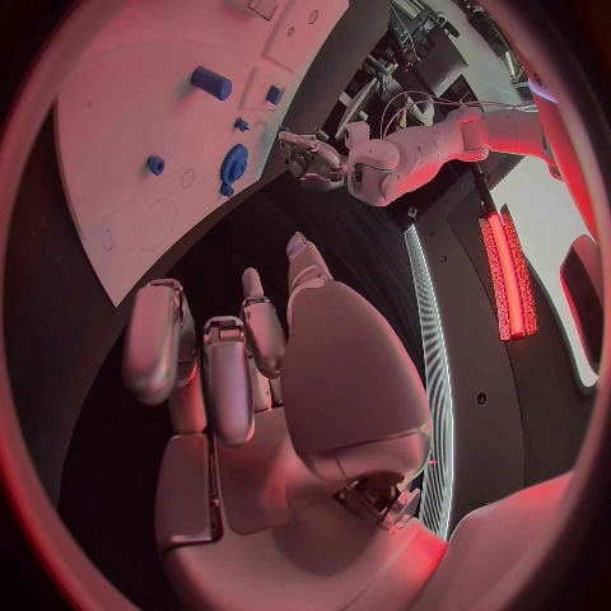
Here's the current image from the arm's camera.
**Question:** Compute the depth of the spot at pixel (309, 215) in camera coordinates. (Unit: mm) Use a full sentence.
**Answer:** Looking through the camera, the spot at pixel (309, 215) is about 1056 millimetres away.

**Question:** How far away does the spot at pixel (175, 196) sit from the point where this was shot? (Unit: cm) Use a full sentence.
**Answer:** In this image, the depth of the spot at pixel (175, 196) is roughly 16.7 centimetres.

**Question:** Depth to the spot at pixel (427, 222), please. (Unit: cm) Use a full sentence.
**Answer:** The range from the camera to the spot at pixel (427, 222) is 218.3 centimetres.

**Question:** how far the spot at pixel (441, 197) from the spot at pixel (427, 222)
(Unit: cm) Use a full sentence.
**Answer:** The distance from the spot at pixel (441, 197) to the spot at pixel (427, 222) is 51.2 centimetres.

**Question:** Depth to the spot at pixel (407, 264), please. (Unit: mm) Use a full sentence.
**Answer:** The spot at pixel (407, 264) sits 2006 millimetres from the camera.

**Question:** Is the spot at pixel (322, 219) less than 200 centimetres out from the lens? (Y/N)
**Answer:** Y.

